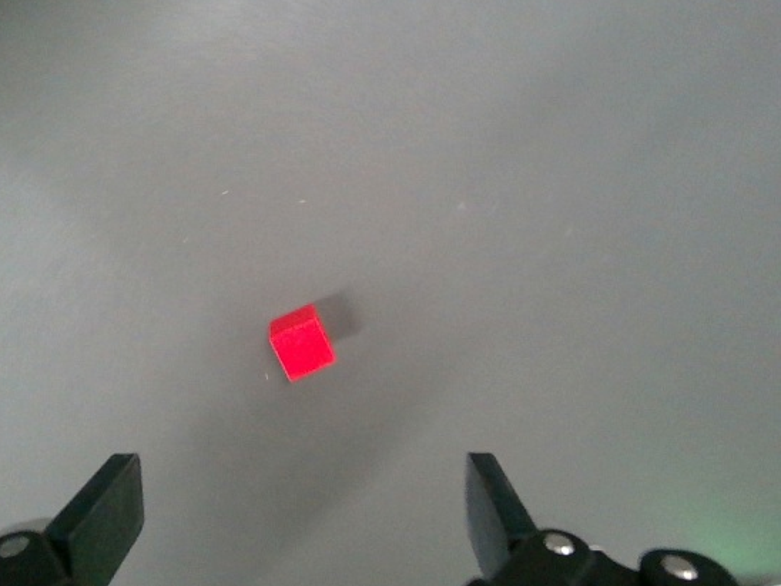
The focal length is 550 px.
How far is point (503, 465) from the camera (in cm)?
46.5
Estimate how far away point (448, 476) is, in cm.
46.5
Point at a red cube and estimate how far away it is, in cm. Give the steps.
Location: (298, 334)
Opposite edges: (287, 313), (313, 372)
Size in the image = √((313 - 287)² + (372 - 313)²) = 64 px
Real size ≈ 4.6 cm
Depth = focal length · real size / size in the image = 550 · 4.6 / 64 = 39.5 cm
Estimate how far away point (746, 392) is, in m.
0.470
